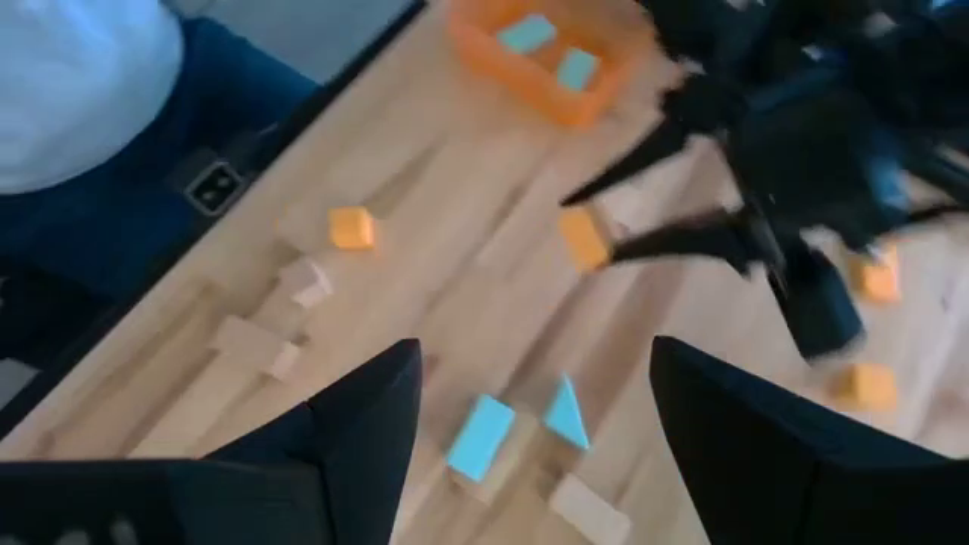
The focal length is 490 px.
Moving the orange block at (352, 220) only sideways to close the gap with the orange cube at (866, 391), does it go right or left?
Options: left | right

right

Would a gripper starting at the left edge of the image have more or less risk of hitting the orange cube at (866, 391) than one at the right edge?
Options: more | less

less

